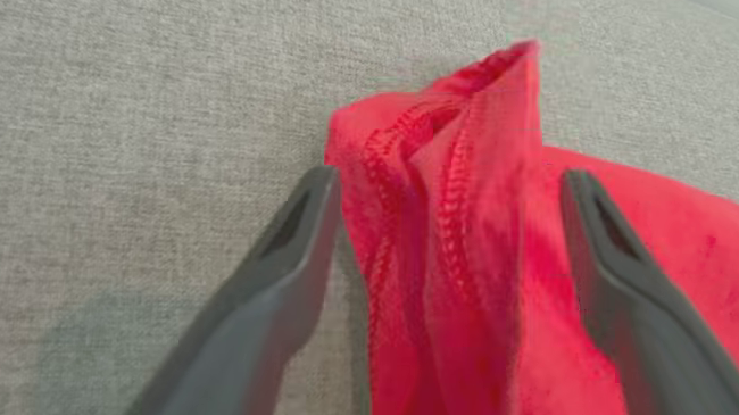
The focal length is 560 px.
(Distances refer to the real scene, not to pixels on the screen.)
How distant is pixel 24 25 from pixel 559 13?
0.667ft

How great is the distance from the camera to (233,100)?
164mm

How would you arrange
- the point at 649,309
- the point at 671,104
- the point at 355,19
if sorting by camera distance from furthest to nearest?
the point at 671,104, the point at 355,19, the point at 649,309

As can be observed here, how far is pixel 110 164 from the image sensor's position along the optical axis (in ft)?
0.48

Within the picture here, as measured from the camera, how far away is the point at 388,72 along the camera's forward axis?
0.19m

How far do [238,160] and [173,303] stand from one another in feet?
0.13

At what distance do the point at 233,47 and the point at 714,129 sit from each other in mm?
234

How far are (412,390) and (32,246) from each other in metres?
0.10

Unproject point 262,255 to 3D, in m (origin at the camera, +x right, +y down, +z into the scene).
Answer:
(-0.016, 0.007, 0.088)

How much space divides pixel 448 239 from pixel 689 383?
7.5cm

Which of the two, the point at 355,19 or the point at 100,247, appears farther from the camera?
the point at 355,19

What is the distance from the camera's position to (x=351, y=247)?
0.533 ft

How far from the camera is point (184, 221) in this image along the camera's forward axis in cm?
14.9

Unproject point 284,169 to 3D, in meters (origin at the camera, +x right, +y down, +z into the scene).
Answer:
(-0.024, -0.011, 0.164)

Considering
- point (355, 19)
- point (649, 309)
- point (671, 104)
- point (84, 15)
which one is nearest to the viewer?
point (649, 309)

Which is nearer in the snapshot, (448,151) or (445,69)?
(448,151)

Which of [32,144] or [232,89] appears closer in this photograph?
[32,144]

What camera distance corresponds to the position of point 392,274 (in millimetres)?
155

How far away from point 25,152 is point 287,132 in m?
0.06

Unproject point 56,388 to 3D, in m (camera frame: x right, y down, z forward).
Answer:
(-0.066, 0.038, 0.130)

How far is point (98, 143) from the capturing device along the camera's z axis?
5.74 inches

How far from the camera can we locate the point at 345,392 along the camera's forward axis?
0.508ft

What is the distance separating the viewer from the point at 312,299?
0.294ft
